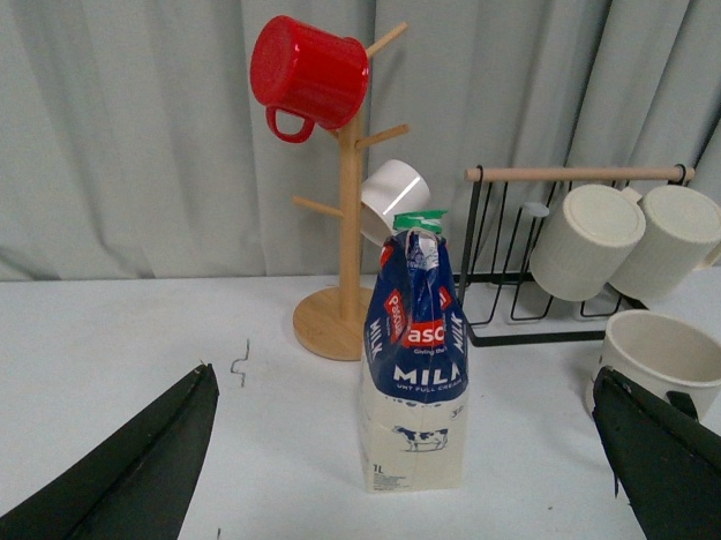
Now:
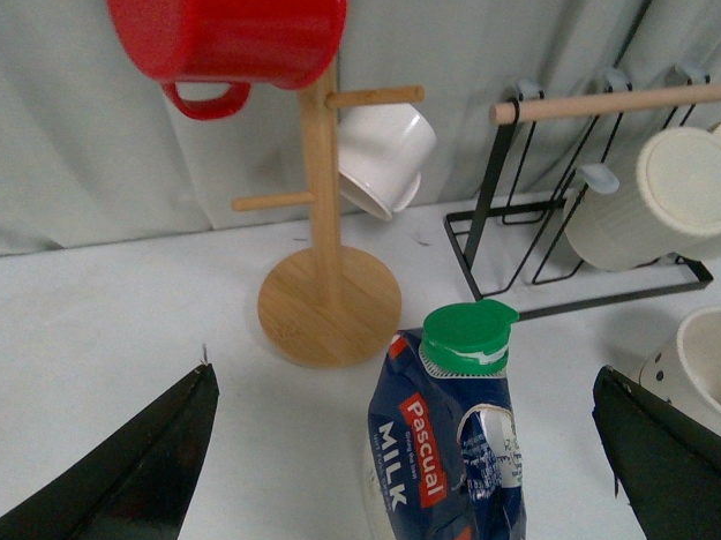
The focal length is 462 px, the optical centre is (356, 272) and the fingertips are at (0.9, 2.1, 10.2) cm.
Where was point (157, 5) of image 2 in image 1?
[276, 66]
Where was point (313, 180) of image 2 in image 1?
[343, 200]
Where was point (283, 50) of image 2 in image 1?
[333, 100]
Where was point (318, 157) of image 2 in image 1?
[348, 183]
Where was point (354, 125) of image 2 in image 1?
[376, 177]
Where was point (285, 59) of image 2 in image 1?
[333, 104]
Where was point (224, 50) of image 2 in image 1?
[303, 94]
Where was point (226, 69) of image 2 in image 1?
[302, 107]
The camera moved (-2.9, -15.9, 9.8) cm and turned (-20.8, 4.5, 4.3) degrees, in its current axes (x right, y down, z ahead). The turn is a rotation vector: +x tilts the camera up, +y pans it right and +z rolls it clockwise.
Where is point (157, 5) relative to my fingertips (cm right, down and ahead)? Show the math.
In image 1: (276, 66)
Lens distortion: small
Without the rotation = (276, 66) rotated by (20.8, -4.5, -4.3) degrees = (181, -184)
Parallax in y = -184 - 5 = -189 px
Pixels from centre = -184 - 272 = -456 px
Depth = (focal length * move down - pixels from centre * move ahead) / parallax = (462 * (-15.9) - (-456) * 9.8) / (-189) = (-7345.8 - (-4468.8)) / (-189) = -2877 / (-189) = 15.2 cm
Right of the camera = (x - centre x) * depth / focal length = (157 - 356) * 15.2 / 462 = -6.5 cm
Down from the camera = (y - centre y) * depth / focal length = (5 - 272) * 15.2 / 462 = -8.8 cm
Offset = (right, down, depth) - fingertips = (-6.5, -8.8, 15.2) - (0.9, 2.1, 10.2) = (-7.4, -10.9, 5.0) cm
Between the fingers? no
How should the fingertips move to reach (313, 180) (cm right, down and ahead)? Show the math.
In image 1: (343, 200)
Lens distortion: small
Without the rotation = (343, 200) rotated by (20.8, -4.5, -4.3) degrees = (289, 11)
Parallax in y = 11 - 180 = -169 px
Pixels from centre = 11 - 272 = -261 px
Depth = (focal length * move down - pixels from centre * move ahead) / parallax = (462 * (-15.9) - (-261) * 9.8) / (-169) = (-7345.8 - (-2557.8)) / (-169) = -4788 / (-169) = 28.3 cm
Right of the camera = (x - centre x) * depth / focal length = (313 - 356) * 28.3 / 462 = -2.6 cm
Down from the camera = (y - centre y) * depth / focal length = (180 - 272) * 28.3 / 462 = -5.6 cm
Offset = (right, down, depth) - fingertips = (-2.6, -5.6, 28.3) - (0.9, 2.1, 10.2) = (-3.5, -7.7, 18.1) cm
Between the fingers? no
